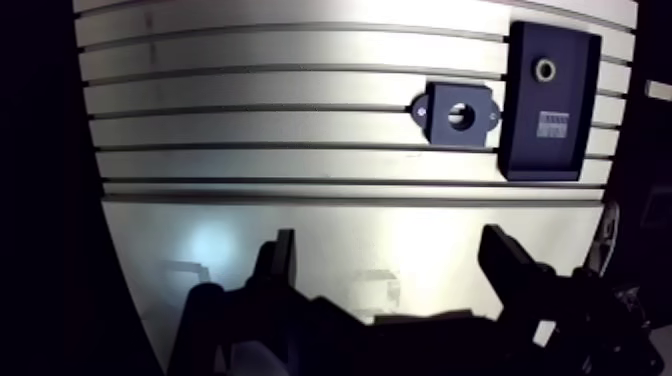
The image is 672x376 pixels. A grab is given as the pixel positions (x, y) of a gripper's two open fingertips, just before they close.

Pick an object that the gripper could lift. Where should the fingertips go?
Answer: [[417, 134], [454, 115]]

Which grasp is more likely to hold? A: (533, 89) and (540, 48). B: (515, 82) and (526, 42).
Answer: A

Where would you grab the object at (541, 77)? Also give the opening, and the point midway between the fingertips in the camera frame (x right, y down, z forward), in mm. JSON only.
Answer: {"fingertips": [[537, 89], [547, 50]], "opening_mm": 55, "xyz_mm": [287, -158, 420]}

